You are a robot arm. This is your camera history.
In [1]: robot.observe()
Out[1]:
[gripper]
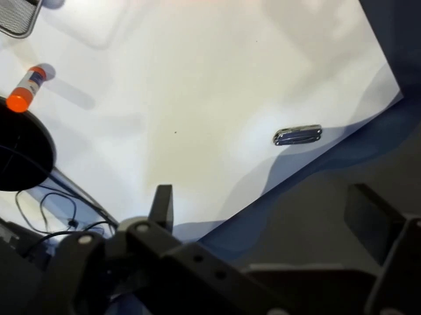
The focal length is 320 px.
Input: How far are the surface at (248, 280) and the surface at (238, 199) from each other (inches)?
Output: Around 26.8 inches
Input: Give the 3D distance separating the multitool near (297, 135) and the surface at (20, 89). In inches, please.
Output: Around 19.6 inches
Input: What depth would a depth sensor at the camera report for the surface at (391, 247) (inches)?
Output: Around 5.0 inches
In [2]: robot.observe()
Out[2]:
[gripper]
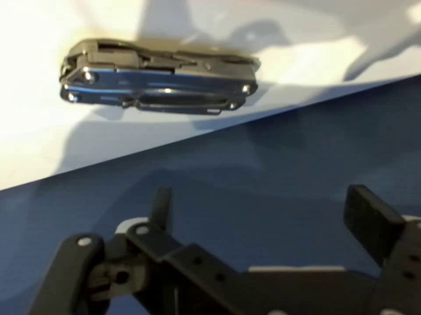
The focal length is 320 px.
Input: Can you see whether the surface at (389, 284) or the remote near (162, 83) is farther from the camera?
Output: The remote near (162, 83)
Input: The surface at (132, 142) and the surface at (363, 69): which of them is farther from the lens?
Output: The surface at (132, 142)
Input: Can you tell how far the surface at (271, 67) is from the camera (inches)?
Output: Around 7.2 inches
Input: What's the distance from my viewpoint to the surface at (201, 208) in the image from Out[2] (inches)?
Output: Around 9.4 inches
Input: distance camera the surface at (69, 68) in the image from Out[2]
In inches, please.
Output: Around 5.7 inches
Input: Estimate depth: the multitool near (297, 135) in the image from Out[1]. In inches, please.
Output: Around 26.1 inches
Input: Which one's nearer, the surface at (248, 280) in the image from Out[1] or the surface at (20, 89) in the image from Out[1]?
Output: The surface at (248, 280) in the image from Out[1]
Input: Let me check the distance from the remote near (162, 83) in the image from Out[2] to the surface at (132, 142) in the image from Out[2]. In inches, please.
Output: Around 4.1 inches
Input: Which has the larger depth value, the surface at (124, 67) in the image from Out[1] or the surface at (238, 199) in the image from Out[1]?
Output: The surface at (238, 199) in the image from Out[1]
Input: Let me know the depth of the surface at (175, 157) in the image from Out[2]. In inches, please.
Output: Around 10.0 inches
